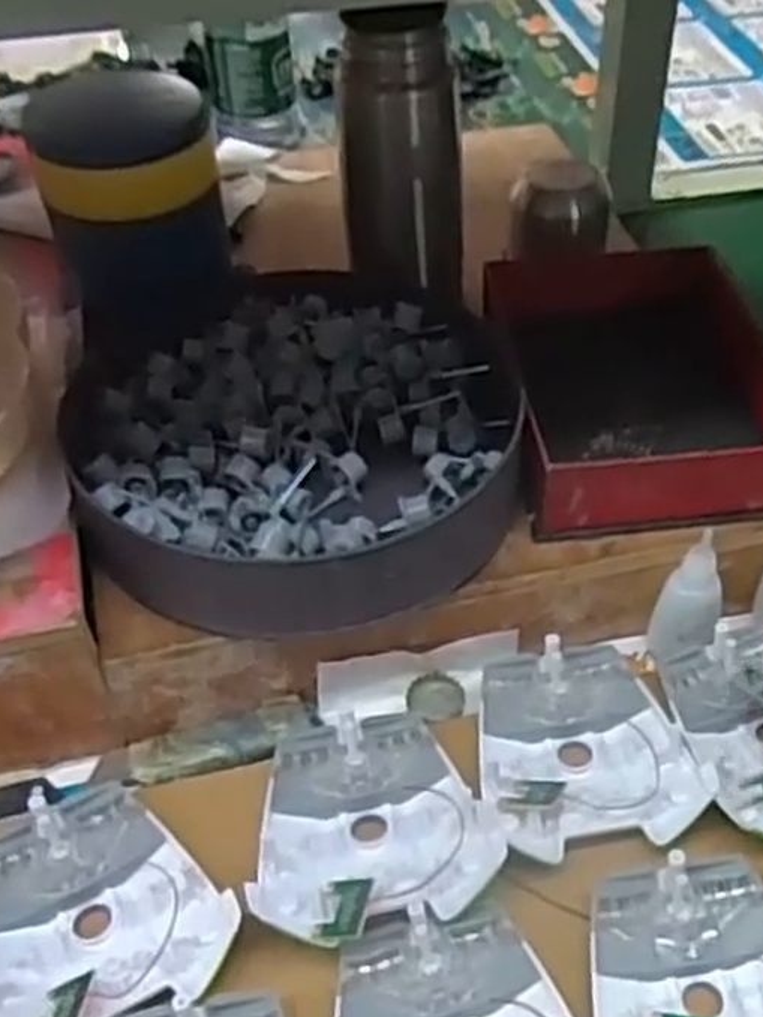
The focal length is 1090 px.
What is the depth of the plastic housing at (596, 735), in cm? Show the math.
Endpoints: (479, 784), (713, 786)
True span ≈ 10.6 cm
Apparent span = √((713 − 479)² + (786 − 784)²) = 234 px
Depth = focal length × true span / apparent span = 1090 × 10.6 / 234 = 49.4 cm
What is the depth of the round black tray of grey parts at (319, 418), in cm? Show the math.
Endpoints: (61, 447), (523, 447)
True span ≈ 22.8 cm
Apparent span = 523 − 61 = 462 px
Depth = focal length × true span / apparent span = 1090 × 22.8 / 462 = 53.8 cm
